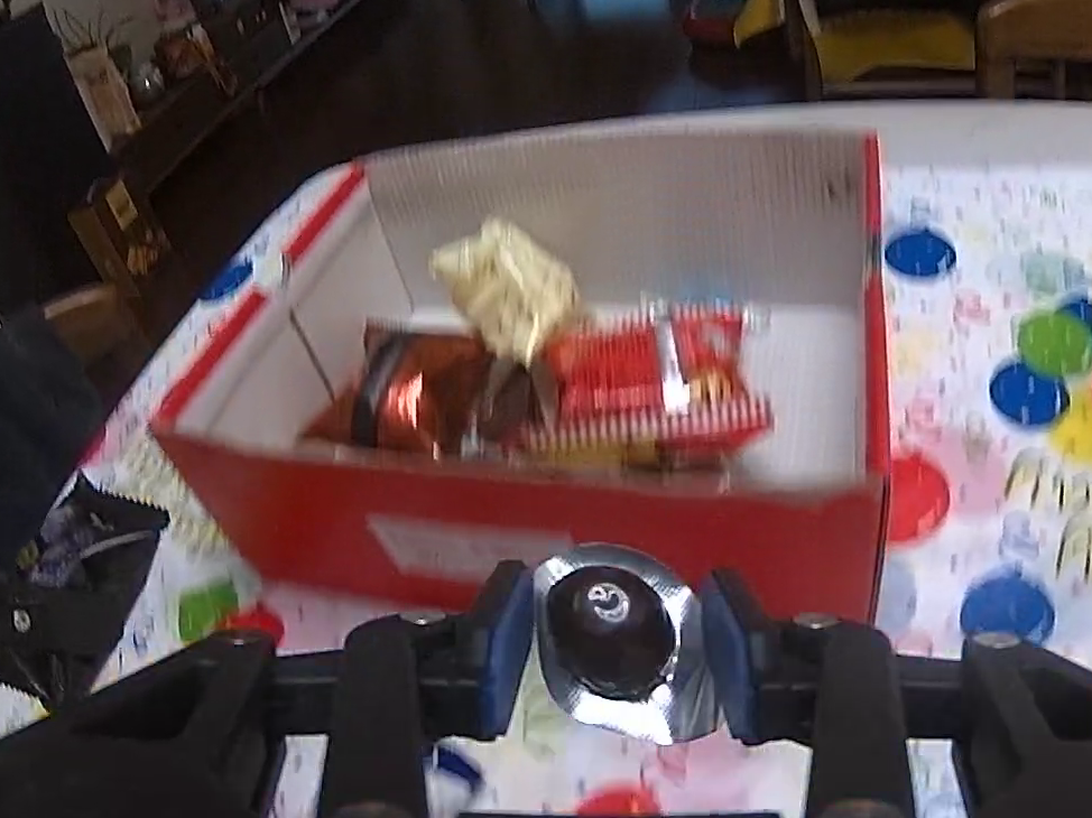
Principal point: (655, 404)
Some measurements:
**Question:** Compute the position of the pale yellow snack relative to the camera in inches. Axis convention: x right, y down, z forward.
**Answer:** (-2.0, -1.8, 16.0)

